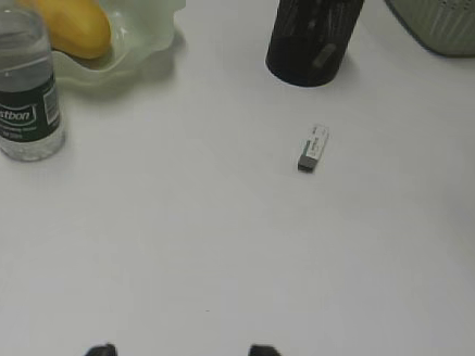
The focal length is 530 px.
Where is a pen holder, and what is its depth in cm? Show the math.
Location: (312, 32)
Edge pixels: (274, 29), (346, 46)
Size in pixels = sqrt((346 - 274)^2 + (46 - 29)^2) = 74 px
True size ≈ 7.6 cm
Depth = focal length * true size / size in pixels = 530 * 7.6 / 74 = 54.4 cm
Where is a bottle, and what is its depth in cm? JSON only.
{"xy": [8, 35], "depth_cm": 38.9}
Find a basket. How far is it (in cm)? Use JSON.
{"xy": [454, 27], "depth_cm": 61.0}
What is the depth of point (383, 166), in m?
0.526
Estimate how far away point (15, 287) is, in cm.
40.7
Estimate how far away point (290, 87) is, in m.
0.591
